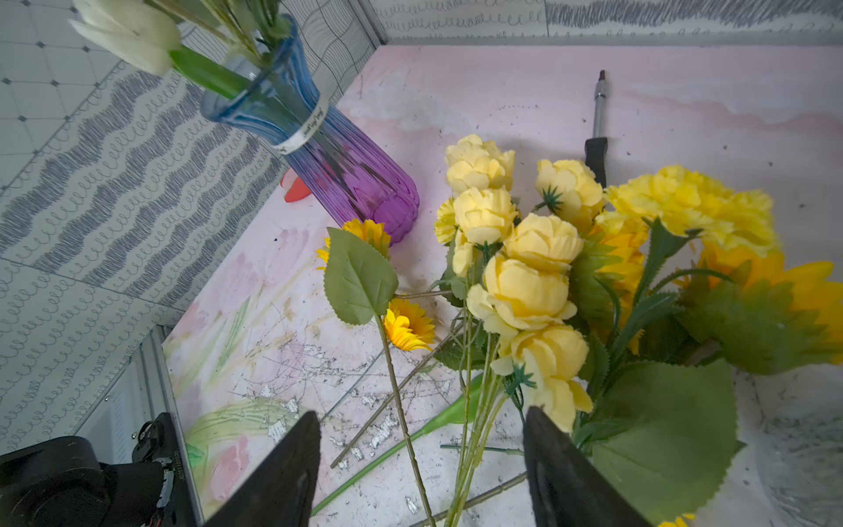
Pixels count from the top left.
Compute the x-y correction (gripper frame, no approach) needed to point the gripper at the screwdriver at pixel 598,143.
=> Just 17.4 cm right and 5.2 cm up.
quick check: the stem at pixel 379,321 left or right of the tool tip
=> The stem at pixel 379,321? left.
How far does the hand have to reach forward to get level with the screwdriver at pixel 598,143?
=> About 24.2 cm.
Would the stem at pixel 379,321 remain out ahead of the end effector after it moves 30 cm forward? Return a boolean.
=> False
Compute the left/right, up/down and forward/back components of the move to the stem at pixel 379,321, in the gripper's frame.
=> It's 3.9 cm left, 9.2 cm down and 16.9 cm forward in the gripper's frame.
